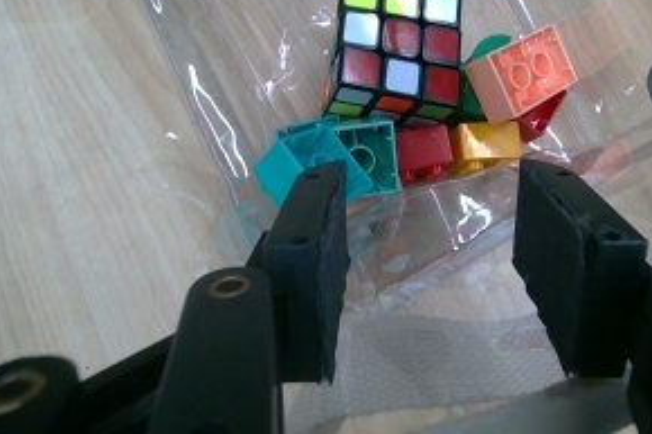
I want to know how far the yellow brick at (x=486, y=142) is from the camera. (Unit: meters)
0.243 m, roughly.
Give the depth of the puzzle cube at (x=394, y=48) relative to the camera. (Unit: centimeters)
About 21.3 cm.
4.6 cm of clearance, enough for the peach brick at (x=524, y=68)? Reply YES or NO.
YES
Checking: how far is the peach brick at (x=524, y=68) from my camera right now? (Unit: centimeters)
It's 23.9 cm away.
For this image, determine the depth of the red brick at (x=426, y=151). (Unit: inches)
9.3 in or so.
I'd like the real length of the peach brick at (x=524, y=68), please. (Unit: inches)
2.0 in end to end.
